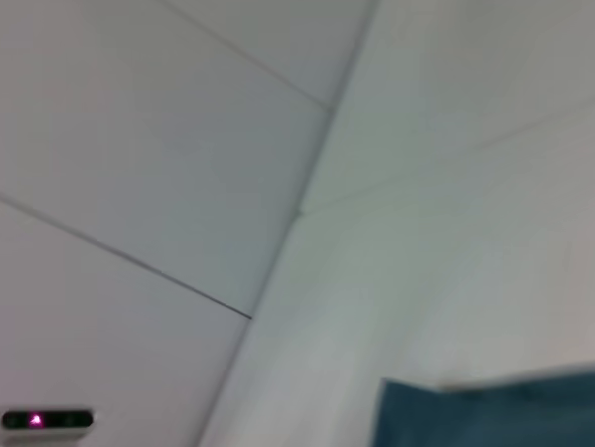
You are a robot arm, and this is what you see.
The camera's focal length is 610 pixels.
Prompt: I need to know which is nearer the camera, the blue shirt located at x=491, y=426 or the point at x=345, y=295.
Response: blue shirt located at x=491, y=426

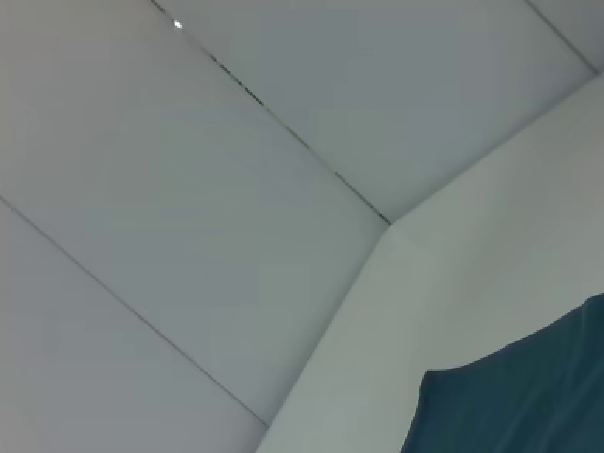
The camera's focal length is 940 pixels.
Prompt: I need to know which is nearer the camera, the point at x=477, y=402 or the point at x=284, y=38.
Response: point at x=477, y=402

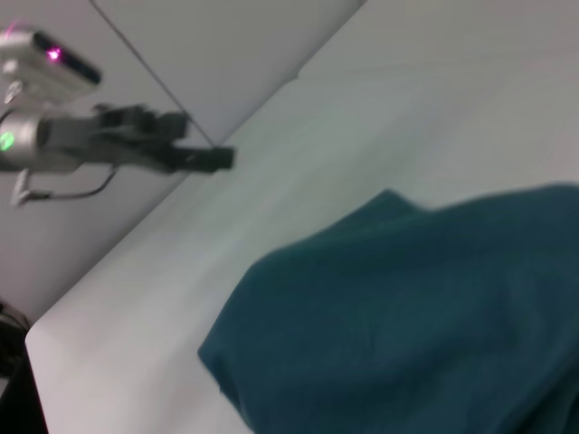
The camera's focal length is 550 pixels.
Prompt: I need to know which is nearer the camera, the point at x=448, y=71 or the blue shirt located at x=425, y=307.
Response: blue shirt located at x=425, y=307

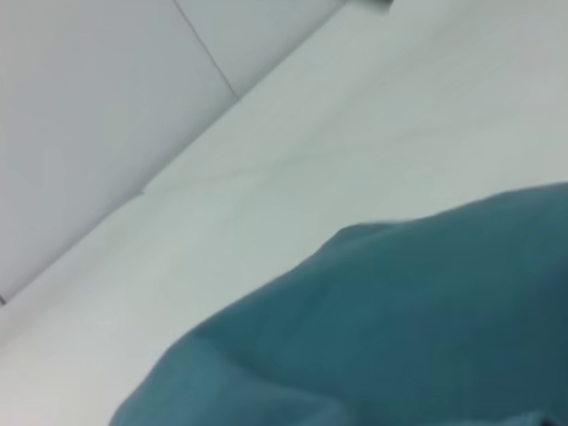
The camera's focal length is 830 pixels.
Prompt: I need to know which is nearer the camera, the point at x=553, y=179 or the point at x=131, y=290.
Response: point at x=553, y=179

